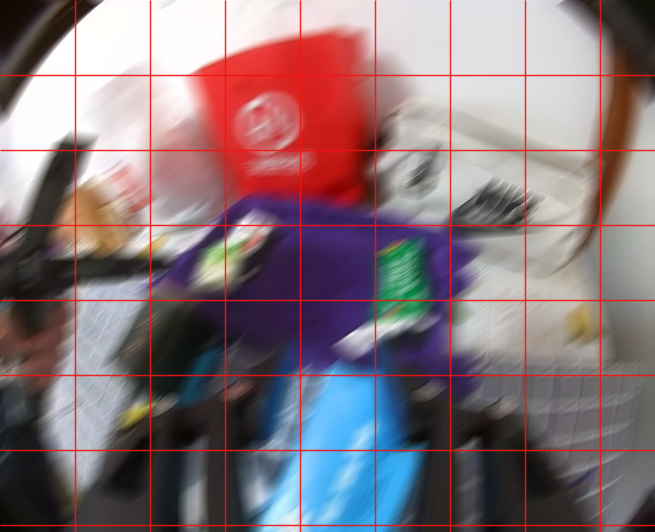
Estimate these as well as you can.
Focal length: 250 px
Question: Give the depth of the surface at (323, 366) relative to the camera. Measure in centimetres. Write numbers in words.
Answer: Twenty-two centimetres.

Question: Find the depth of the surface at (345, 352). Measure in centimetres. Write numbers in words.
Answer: Twenty-four centimetres.

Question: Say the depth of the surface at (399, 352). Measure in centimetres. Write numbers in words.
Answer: Twenty-four centimetres.

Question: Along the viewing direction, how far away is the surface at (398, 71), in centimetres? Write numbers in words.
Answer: Twenty-nine centimetres.

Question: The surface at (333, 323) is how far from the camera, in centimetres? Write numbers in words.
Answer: Twenty-seven centimetres.

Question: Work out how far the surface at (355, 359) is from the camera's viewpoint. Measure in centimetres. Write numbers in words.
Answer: Twenty-two centimetres.

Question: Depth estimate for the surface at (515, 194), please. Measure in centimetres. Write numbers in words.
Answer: Twenty-four centimetres.

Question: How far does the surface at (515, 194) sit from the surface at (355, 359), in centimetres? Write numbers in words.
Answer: Twenty-seven centimetres.

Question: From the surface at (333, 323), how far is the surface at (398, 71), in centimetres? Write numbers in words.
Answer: Thirty-nine centimetres.

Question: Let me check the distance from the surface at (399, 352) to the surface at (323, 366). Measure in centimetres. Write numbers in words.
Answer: Eight centimetres.

